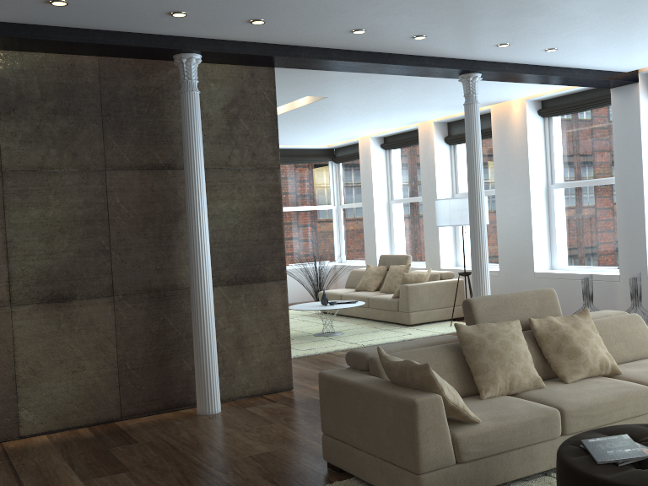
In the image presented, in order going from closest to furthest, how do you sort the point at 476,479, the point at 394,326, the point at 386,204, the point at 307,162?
the point at 476,479 → the point at 394,326 → the point at 386,204 → the point at 307,162

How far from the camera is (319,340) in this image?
9467 millimetres

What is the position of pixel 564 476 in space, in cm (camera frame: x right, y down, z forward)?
(107, 104, 331)

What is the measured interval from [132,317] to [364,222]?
8089 mm

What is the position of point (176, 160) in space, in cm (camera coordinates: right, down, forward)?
(-122, -68, 625)

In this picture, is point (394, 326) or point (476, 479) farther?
point (394, 326)

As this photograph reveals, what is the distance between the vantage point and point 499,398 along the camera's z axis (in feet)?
14.4

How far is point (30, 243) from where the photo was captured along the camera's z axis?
5.70m

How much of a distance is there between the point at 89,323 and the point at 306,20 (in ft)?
9.43

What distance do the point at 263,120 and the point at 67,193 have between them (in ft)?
5.92

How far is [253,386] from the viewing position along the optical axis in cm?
658

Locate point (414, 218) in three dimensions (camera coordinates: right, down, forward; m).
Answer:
(1.58, -0.42, 12.94)

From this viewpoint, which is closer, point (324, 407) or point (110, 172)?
point (324, 407)

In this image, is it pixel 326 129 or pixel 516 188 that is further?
pixel 326 129

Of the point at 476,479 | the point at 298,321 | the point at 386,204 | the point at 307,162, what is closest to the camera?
the point at 476,479

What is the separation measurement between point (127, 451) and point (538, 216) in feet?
22.2

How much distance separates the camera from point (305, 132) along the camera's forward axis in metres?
12.2

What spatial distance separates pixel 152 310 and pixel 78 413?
3.17 ft

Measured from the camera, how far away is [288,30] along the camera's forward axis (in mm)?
5830

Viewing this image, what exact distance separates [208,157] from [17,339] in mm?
2090

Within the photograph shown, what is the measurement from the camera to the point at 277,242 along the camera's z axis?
22.0 ft

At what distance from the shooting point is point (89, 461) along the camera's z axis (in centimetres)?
500

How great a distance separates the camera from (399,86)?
849 centimetres
